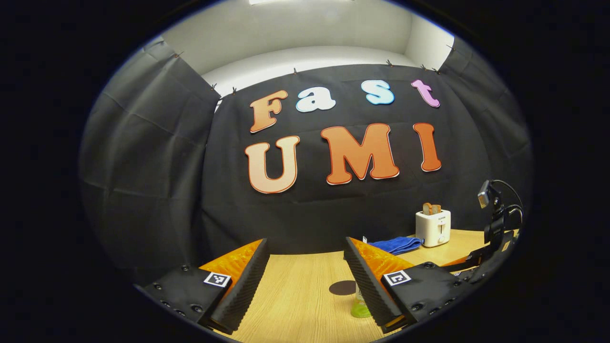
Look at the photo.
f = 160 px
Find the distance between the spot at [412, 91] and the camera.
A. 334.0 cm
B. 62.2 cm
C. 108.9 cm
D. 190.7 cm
B. 62.2 cm
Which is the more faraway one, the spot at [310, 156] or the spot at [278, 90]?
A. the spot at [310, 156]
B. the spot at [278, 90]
B. the spot at [278, 90]
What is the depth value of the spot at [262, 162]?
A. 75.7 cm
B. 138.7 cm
A. 75.7 cm
